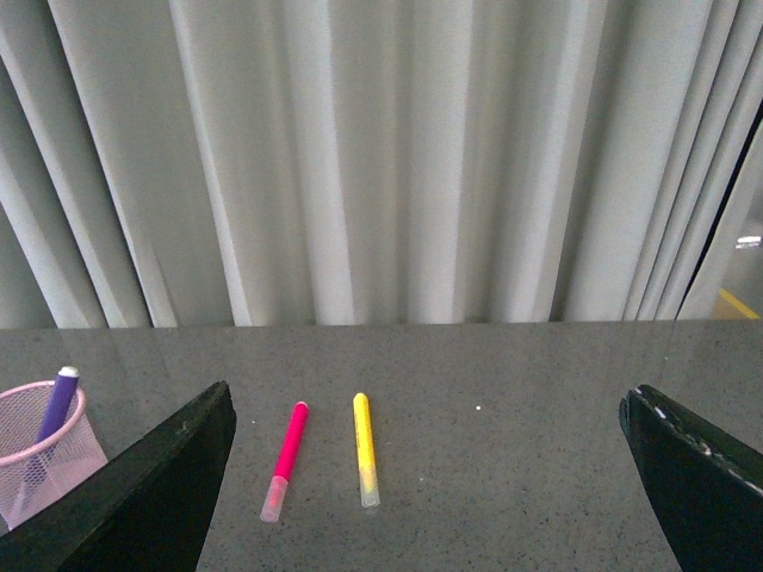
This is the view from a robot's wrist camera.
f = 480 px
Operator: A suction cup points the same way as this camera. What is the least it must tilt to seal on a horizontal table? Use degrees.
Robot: 63
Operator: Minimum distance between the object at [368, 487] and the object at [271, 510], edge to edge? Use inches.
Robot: 2
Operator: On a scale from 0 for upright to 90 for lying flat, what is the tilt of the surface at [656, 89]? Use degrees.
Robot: 5
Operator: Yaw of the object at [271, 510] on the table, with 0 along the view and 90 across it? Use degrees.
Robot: 5
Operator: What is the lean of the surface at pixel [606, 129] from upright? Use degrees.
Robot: 2
